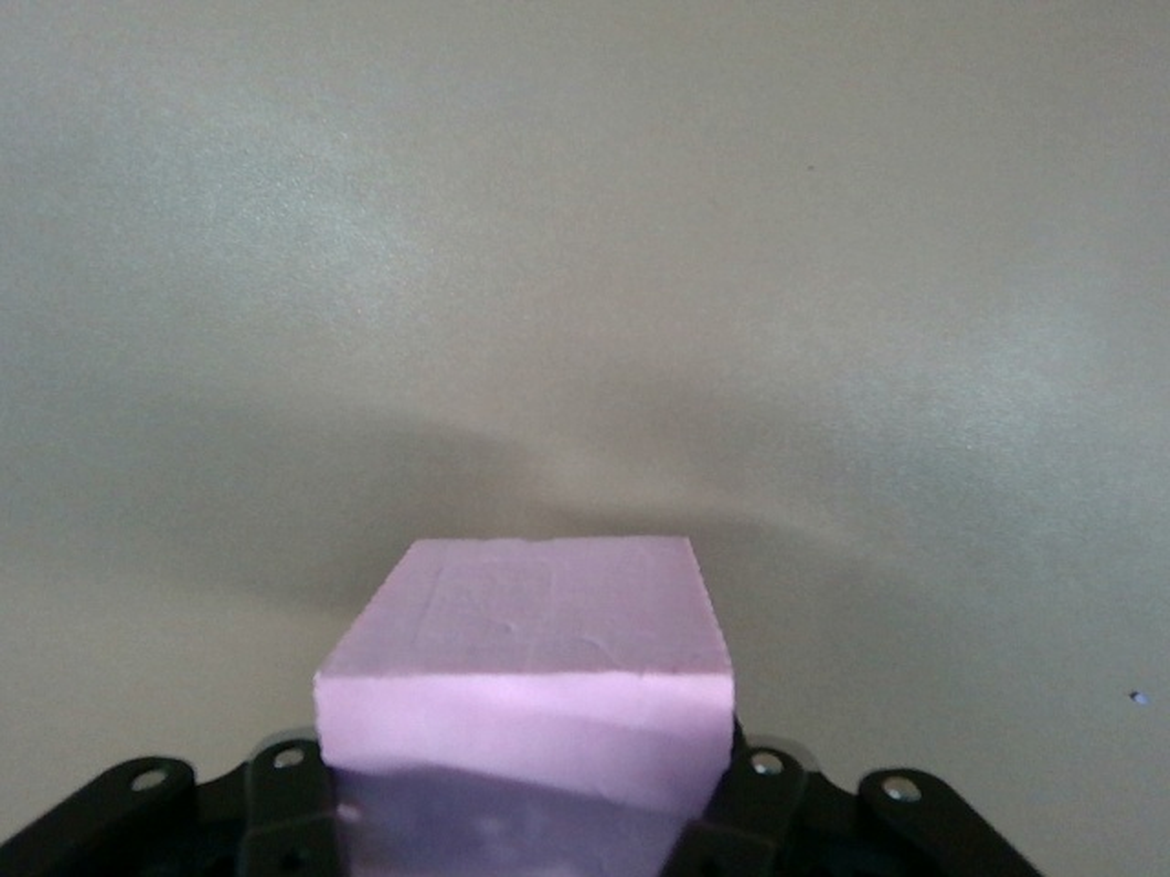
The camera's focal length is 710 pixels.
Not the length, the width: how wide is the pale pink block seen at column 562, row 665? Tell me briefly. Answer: Best guess: 6.4cm.
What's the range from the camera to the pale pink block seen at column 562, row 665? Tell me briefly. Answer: It's about 11.0cm away.
